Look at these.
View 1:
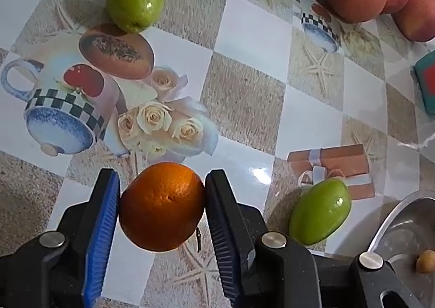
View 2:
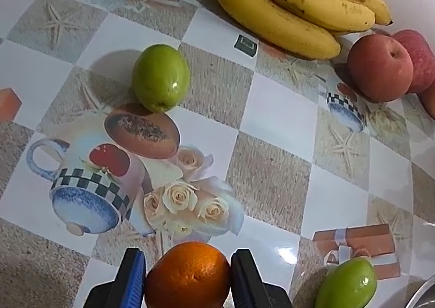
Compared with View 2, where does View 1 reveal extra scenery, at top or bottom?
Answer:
bottom
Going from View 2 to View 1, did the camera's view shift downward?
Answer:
yes
